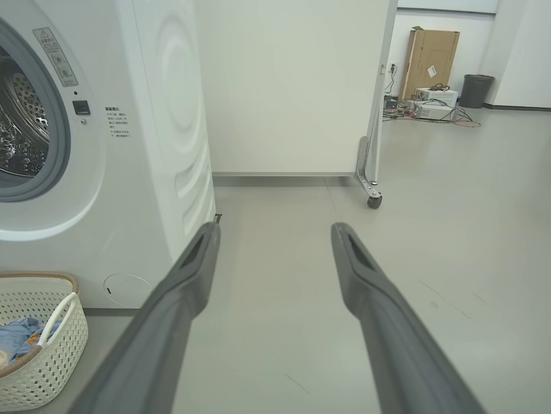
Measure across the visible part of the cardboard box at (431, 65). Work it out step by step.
Physical span ≈ 46.0 cm
Endpoints: (406, 61), (451, 69)
Apparent span = √((451 − 406)² + (69 − 61)²) = 46 px
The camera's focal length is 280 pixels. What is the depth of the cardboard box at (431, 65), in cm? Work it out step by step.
Distance = focal length × physical span / apparent span = 280 × 46.0 / 46 = 280.0 cm
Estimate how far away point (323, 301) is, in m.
0.705
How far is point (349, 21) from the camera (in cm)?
89.5
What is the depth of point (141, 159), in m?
0.458
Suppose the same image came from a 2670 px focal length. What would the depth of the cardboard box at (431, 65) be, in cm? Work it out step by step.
Distance = focal length × physical span / apparent span = 2670 × 46.0 / 46 = 2670.0 cm
